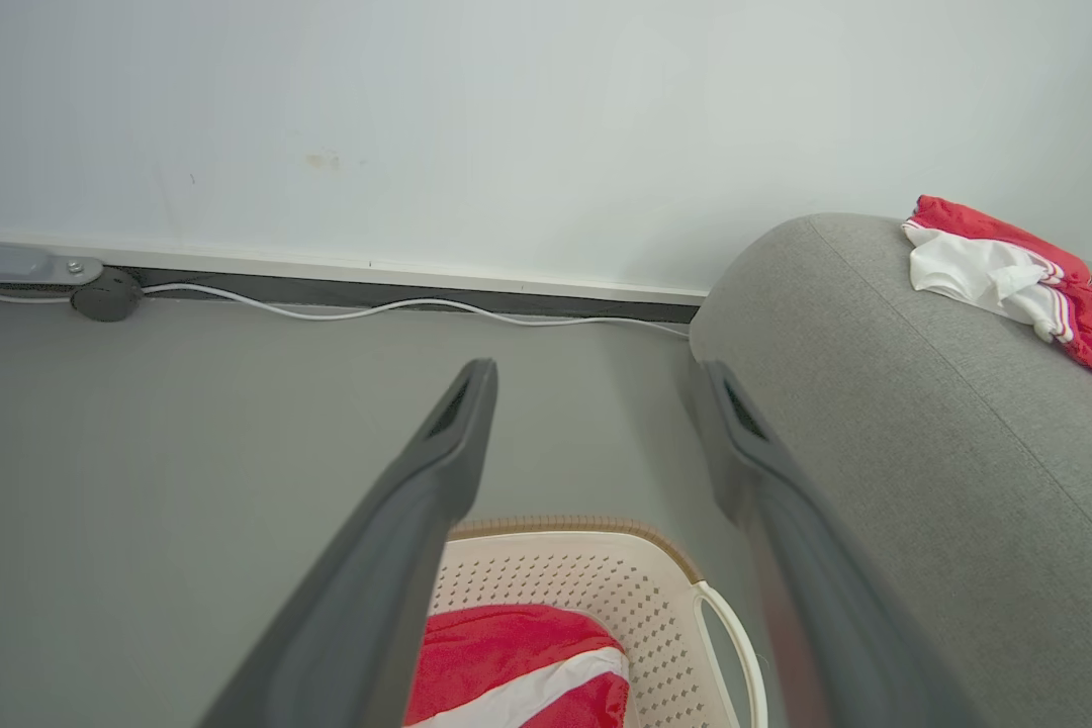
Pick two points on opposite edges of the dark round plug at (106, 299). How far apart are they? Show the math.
Actual span ≈ 6.0 cm
Opposite edges: (84, 316), (135, 280)
Span in the image = √((135 − 84)² + (316 − 280)²) = 62 px
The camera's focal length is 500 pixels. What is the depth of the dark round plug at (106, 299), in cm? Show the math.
Distance from the camera = focal length × actual span ÷ span in the image = 500 × 6.0 ÷ 62 = 48.4 cm
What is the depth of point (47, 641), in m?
0.306
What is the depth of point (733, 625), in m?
0.320
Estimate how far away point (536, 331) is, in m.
0.673
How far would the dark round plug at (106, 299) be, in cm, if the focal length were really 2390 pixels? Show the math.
Distance from the camera = focal length × actual span ÷ span in the image = 2390 × 6.0 ÷ 62 = 231.3 cm
